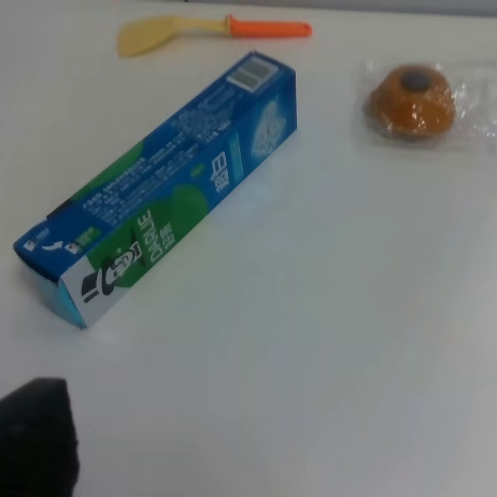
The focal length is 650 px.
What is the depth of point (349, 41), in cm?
63.4
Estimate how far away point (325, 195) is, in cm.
51.1
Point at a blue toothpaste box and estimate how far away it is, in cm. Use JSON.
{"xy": [165, 183], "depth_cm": 43.0}
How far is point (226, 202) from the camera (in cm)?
50.0
